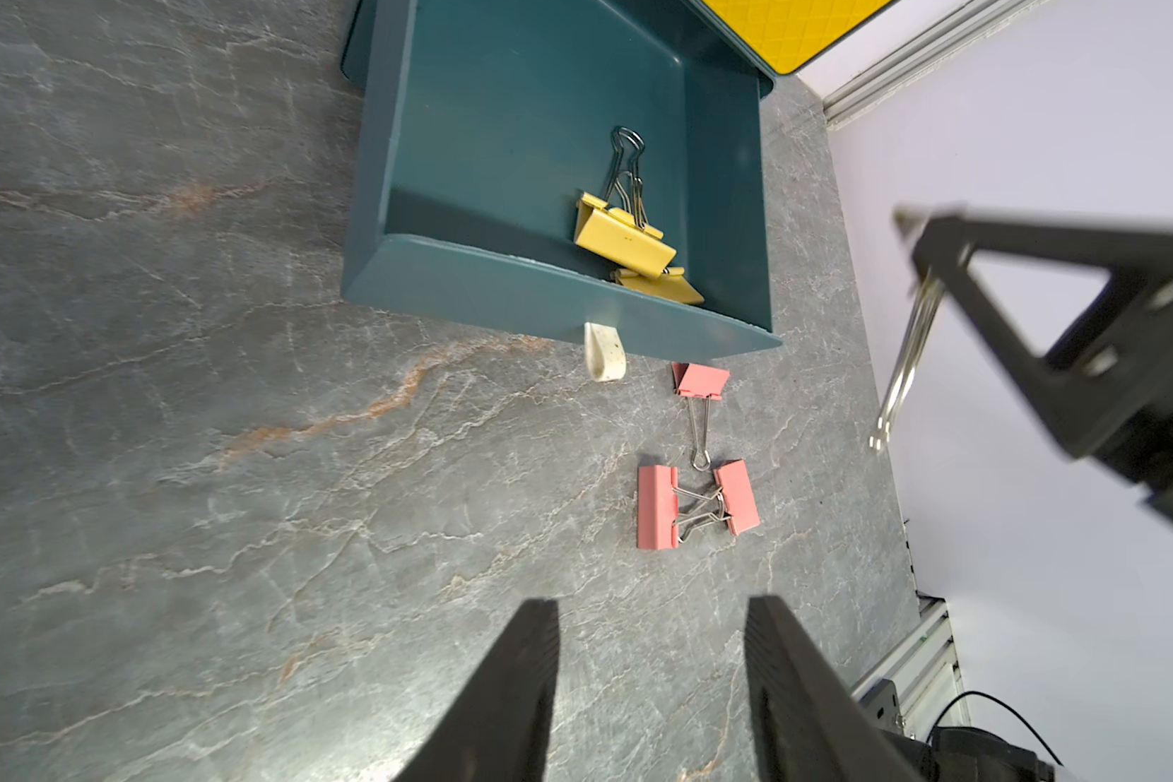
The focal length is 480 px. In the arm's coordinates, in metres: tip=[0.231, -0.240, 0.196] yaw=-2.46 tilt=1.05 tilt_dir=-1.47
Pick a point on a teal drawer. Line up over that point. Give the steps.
Teal drawer: pixel (537, 42)
Going straight down, the gripper lands at: (372, 573)
Error right in the picture: about 0.011 m
Error up in the picture: about 0.234 m
Picture right, in the arm's axes = (cos(yaw), sin(yaw)) = (cos(-2.46), sin(-2.46)) = (-0.777, -0.630)
Picture up, in the arm's axes = (-sin(yaw), cos(yaw)) = (0.630, -0.777)
Move = error right * picture right + error up * picture up = 0.011 * (-0.777, -0.630) + 0.234 * (0.630, -0.777) = (0.139, -0.189) m
New position = tip + move = (0.231, -0.240) + (0.139, -0.189) = (0.370, -0.429) m
Distance to move = sqrt(0.139^2 + (-0.189)^2) = 0.235 m
Lined up to begin with (within 0.02 m)? 0.235 >= 0.02, so no
